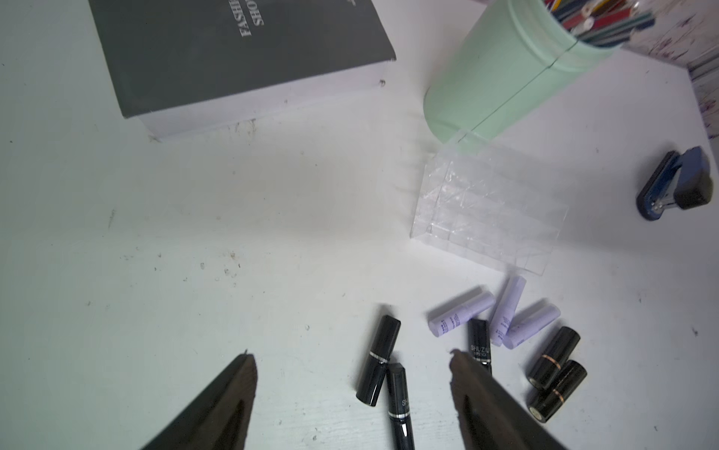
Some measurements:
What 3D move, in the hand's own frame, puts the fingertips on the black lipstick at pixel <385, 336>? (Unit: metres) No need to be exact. The gripper should go 0.03 metres to the right, 0.11 metres down and 0.11 metres forward.
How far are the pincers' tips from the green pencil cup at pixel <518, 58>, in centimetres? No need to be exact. Approximately 24 centimetres.
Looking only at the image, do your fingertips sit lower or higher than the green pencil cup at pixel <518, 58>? The fingertips are lower in the image.
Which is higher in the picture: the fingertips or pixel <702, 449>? The fingertips are higher in the picture.
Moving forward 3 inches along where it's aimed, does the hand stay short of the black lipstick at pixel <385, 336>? Yes
